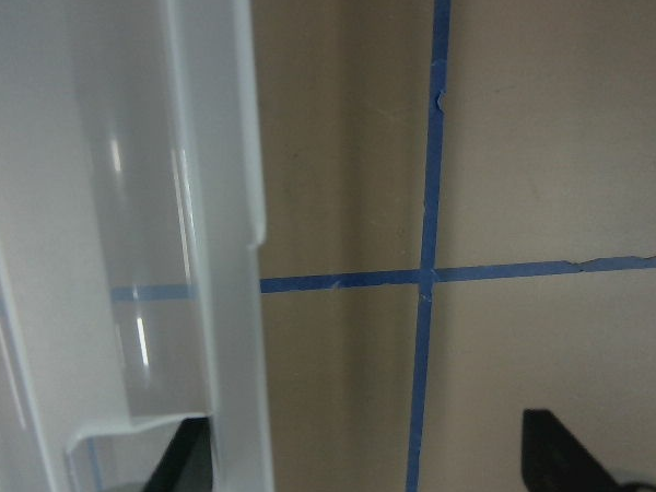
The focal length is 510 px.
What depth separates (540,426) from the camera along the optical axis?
0.135 m

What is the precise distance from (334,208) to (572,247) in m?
0.172

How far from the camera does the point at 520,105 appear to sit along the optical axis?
312 millimetres

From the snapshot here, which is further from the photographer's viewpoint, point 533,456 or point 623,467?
point 623,467

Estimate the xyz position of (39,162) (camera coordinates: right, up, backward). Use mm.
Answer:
(-160, 46, -280)

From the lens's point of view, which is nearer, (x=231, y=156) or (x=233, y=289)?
(x=231, y=156)

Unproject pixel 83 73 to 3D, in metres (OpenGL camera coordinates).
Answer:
(-0.131, 0.092, -0.269)

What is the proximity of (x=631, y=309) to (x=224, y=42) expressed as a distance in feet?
1.115

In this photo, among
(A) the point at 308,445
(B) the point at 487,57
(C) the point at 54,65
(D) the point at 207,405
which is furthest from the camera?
(A) the point at 308,445

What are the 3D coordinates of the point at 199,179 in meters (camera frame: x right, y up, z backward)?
(-0.075, 0.039, -0.296)

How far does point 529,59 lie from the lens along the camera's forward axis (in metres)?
0.304

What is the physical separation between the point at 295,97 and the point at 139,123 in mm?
89

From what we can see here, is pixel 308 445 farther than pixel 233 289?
Yes

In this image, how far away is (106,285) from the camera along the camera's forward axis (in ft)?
1.010

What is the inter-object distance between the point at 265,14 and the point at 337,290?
17.1cm

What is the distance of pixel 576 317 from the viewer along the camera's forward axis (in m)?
0.370

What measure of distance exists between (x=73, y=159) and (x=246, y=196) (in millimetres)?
97

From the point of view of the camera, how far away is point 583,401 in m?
0.396

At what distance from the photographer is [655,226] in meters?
0.355

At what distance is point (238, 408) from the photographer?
1.149ft

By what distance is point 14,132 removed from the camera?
273 millimetres

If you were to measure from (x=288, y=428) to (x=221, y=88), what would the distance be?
0.234 meters

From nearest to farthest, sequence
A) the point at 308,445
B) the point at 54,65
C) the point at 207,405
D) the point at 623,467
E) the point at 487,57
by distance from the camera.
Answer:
the point at 54,65 → the point at 487,57 → the point at 207,405 → the point at 308,445 → the point at 623,467
